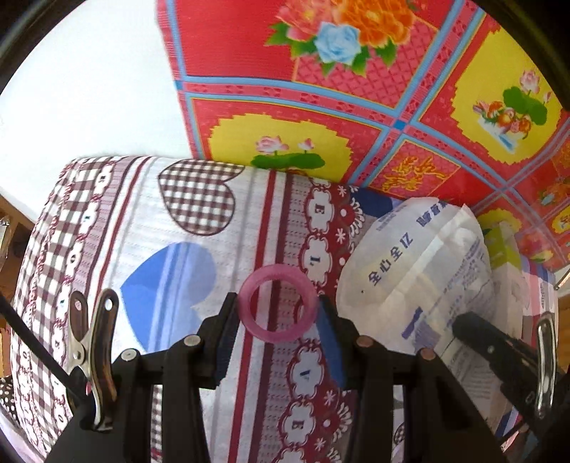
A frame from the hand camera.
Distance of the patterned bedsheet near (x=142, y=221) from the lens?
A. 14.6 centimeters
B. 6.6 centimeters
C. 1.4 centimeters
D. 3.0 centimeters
A
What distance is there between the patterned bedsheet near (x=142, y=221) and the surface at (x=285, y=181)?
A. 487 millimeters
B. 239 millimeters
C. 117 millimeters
C
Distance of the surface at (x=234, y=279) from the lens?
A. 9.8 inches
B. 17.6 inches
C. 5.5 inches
C
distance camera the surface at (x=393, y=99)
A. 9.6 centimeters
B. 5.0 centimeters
A
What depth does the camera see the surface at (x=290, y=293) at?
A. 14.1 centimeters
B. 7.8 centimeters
A
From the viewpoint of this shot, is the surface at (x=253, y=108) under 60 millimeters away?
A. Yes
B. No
B
